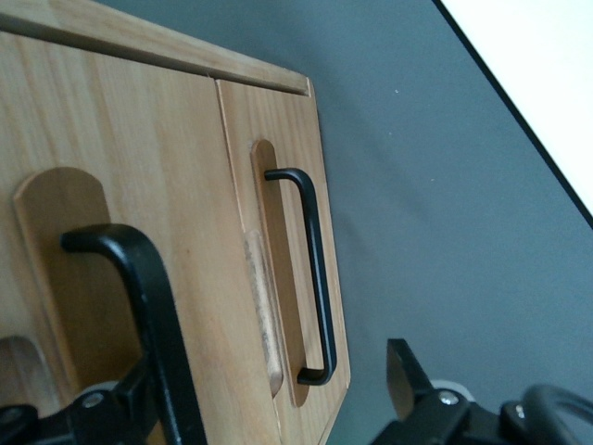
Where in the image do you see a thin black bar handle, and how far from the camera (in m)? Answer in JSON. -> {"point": [139, 287], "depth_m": 0.108}
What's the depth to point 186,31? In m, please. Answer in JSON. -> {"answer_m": 0.396}
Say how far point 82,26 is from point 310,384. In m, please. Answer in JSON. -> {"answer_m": 0.260}
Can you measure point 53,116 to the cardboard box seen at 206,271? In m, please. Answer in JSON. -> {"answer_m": null}
